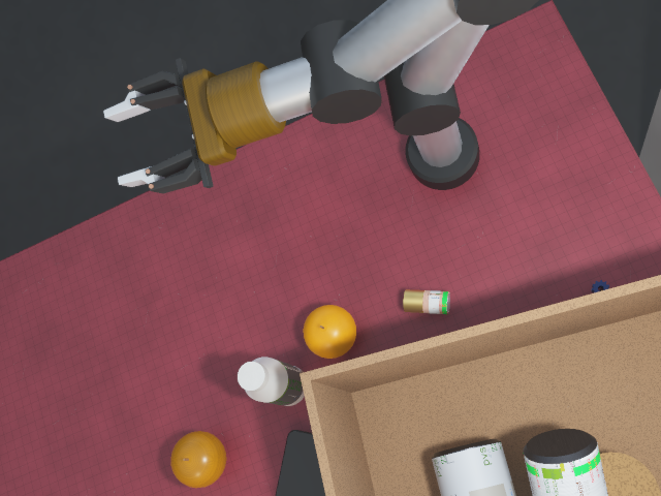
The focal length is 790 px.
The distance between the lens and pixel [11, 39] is 228.6 cm.
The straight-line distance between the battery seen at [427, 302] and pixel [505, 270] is 9.8 cm.
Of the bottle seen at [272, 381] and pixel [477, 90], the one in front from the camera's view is the bottle seen at [272, 381].
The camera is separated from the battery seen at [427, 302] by 88.8 cm.
